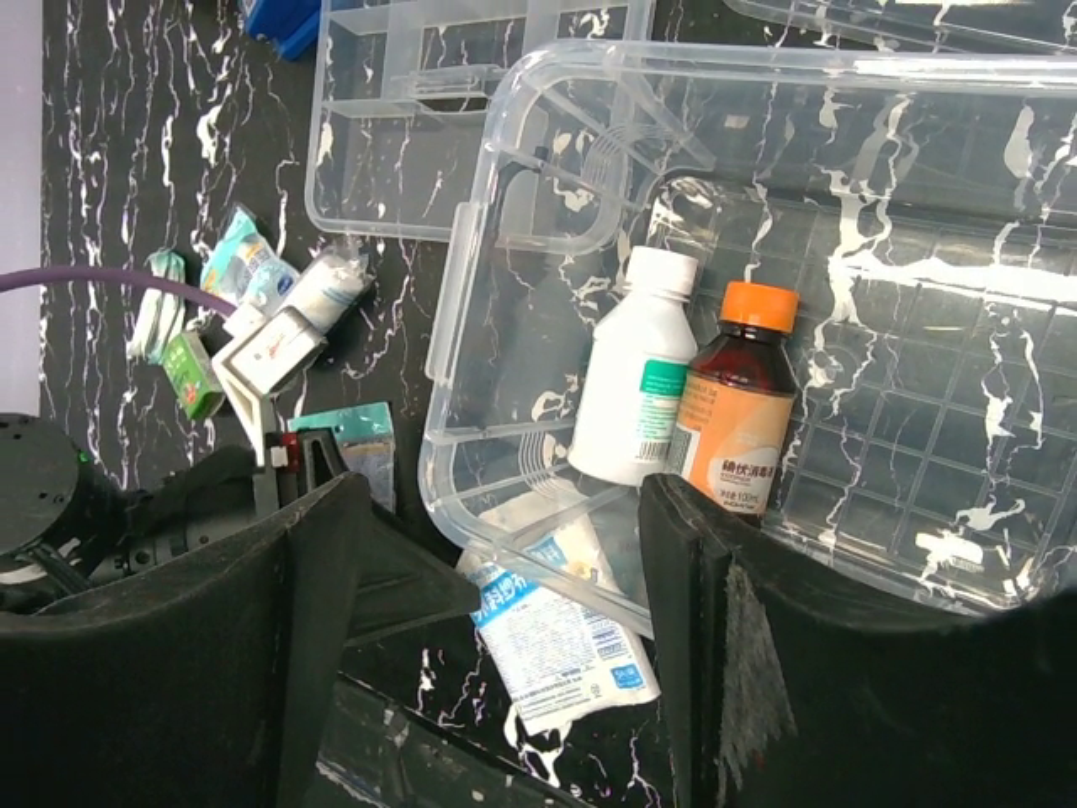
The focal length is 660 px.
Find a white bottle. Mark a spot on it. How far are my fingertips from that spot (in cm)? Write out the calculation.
Where the fingertips would meet: pixel (503, 485), depth ≈ 14.9 cm
White bottle: pixel (645, 349), depth ≈ 27.2 cm
Forward = object depth − fingertip depth = 27.2 − 14.9 = 12.3 cm
Right of the fingertips ≈ 5.1 cm
Down from the fingertips ≈ -4.2 cm
Distance = √(forward² + right² + down²) = √(12.3² + 5.1² + (-4.2)²) = 14.0 cm
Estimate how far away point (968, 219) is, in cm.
24.8
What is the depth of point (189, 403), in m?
0.477
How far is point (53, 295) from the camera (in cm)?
61.6
